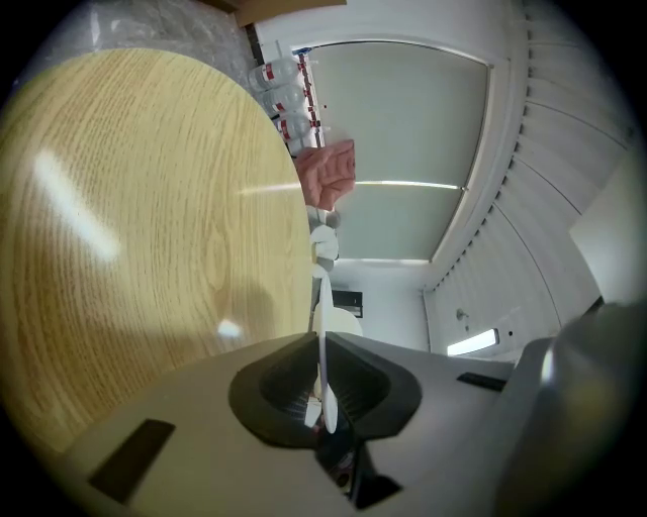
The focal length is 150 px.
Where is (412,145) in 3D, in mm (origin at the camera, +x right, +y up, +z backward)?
(1079, 1320, -1372)

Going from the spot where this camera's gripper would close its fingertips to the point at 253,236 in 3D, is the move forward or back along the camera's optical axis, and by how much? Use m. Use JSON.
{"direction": "forward", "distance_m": 0.067}

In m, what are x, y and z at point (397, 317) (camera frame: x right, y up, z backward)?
(1.679, -1.279, -2.979)

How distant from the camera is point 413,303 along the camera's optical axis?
309.0 centimetres

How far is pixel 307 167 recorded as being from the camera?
4.003ft

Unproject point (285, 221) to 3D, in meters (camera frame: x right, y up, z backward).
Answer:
(-0.063, 0.068, -0.268)

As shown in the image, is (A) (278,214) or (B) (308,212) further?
(B) (308,212)

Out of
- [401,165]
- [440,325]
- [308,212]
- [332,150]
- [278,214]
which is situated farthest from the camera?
[440,325]

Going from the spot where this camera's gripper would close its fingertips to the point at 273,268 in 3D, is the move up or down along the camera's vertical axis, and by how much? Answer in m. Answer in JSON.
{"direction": "up", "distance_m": 0.039}

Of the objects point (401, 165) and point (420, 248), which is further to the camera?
point (420, 248)

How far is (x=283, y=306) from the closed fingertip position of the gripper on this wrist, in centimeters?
17.5

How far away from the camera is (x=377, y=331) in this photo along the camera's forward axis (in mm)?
2880

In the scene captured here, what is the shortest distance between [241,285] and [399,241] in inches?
111.99

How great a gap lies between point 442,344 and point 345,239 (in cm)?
287.7

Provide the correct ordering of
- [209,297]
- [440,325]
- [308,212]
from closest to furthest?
1. [209,297]
2. [308,212]
3. [440,325]

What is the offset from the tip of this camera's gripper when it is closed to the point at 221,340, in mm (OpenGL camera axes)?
(-101, -24, -9)

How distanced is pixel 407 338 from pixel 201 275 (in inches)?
142.25

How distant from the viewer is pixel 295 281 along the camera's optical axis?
32.8 centimetres

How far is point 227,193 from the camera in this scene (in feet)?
0.422

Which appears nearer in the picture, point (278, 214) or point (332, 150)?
point (278, 214)

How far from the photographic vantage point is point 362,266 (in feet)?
9.722

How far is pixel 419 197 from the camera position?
6.096ft

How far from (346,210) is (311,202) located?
94.1cm

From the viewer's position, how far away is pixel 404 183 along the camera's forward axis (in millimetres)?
1758

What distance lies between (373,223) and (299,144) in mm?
1590

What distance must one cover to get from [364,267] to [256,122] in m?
2.971

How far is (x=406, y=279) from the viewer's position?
2.993 meters
